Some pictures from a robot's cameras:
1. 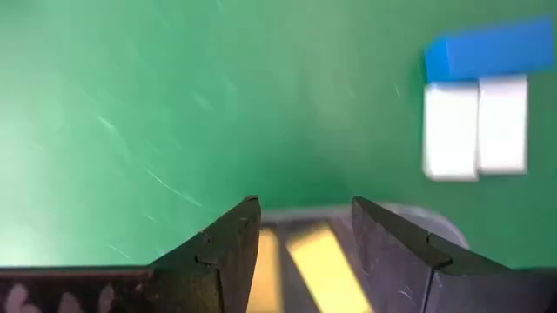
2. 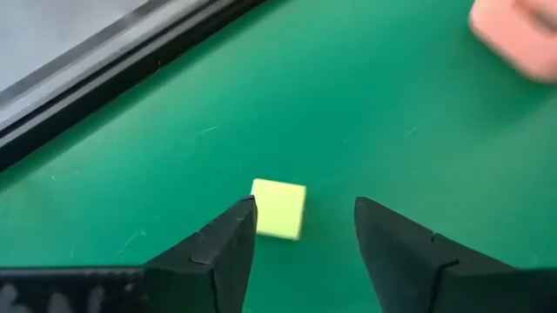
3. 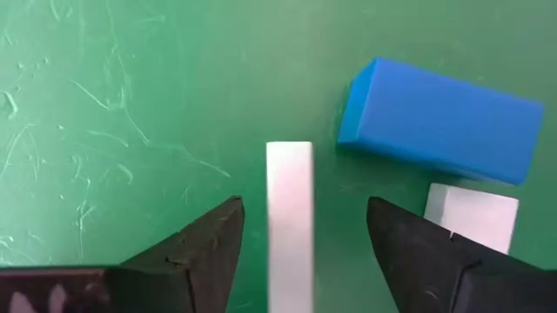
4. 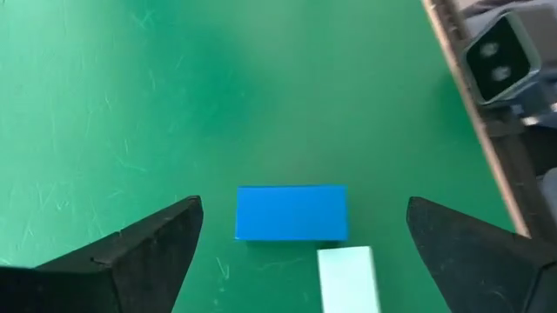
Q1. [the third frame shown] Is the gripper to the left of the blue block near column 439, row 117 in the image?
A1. yes

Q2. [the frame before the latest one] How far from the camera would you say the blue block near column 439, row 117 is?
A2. 0.087 m

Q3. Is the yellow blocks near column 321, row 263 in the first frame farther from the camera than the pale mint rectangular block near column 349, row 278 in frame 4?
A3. yes

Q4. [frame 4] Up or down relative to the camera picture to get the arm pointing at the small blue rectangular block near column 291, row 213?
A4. down

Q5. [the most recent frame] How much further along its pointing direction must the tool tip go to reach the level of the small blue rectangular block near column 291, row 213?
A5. 0.030 m

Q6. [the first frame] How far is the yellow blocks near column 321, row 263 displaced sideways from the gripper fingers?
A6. 0.016 m to the right

